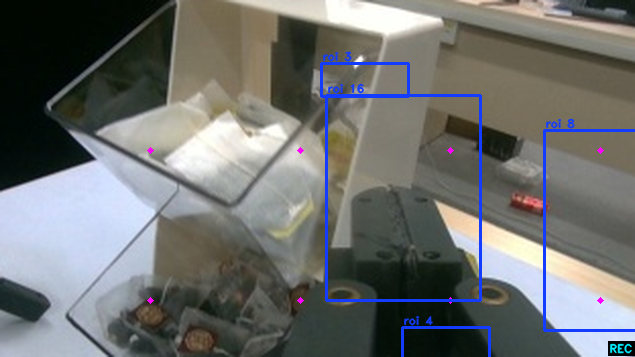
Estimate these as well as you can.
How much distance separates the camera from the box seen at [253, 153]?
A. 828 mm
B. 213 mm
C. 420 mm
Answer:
B
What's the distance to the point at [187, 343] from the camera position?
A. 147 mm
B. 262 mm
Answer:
B
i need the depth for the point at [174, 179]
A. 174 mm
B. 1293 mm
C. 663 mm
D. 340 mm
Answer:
A
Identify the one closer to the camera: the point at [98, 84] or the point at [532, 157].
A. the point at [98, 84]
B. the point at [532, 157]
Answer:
A
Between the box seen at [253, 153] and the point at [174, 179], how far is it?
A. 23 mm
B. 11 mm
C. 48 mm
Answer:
C
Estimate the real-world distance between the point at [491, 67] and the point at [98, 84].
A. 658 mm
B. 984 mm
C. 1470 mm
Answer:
C
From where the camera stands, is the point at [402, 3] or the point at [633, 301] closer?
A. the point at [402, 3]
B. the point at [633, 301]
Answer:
B
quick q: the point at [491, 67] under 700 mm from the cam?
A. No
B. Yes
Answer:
A
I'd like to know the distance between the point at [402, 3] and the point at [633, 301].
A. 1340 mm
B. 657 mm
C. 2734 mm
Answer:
A
